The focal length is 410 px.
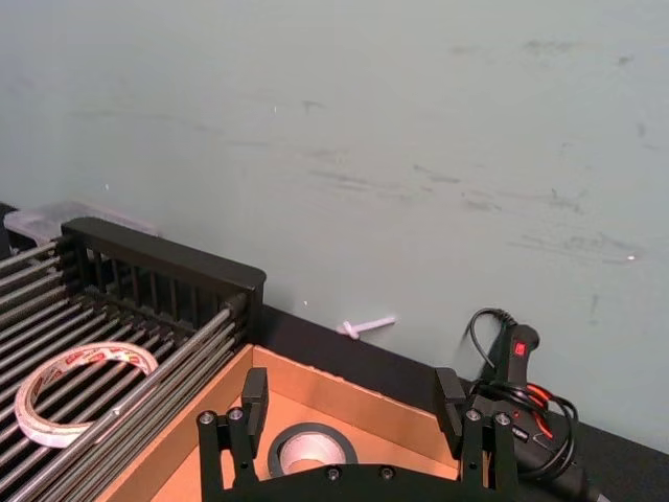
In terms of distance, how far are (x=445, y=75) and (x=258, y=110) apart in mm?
173

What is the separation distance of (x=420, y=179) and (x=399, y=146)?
32mm

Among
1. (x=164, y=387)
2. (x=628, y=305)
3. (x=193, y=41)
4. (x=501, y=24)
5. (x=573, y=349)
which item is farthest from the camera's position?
(x=193, y=41)

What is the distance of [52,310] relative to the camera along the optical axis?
39.2 centimetres

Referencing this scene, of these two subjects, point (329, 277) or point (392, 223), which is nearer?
point (392, 223)

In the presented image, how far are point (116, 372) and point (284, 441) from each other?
0.159 metres

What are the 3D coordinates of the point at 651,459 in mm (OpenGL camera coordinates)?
(259, -167, -336)

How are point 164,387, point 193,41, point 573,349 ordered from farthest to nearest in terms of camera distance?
point 193,41 > point 573,349 > point 164,387

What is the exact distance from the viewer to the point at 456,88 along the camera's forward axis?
0.312m

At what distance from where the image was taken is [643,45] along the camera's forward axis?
0.853 feet

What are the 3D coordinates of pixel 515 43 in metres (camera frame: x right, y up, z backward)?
(0.125, 0.150, -0.286)

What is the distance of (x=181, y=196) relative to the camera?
18.45 inches

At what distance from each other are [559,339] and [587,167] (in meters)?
0.148

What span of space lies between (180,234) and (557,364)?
16.71 inches

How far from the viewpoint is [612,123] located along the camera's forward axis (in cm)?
28.1

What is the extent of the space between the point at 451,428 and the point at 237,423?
0.081 meters

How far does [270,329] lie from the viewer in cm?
43.3

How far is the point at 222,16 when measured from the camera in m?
0.365

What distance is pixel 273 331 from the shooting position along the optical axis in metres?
0.432

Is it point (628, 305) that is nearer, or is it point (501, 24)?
point (501, 24)

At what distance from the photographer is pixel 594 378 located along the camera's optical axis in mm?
353

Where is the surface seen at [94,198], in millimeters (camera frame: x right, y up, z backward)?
(-318, 77, -535)

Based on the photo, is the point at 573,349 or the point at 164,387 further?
the point at 573,349
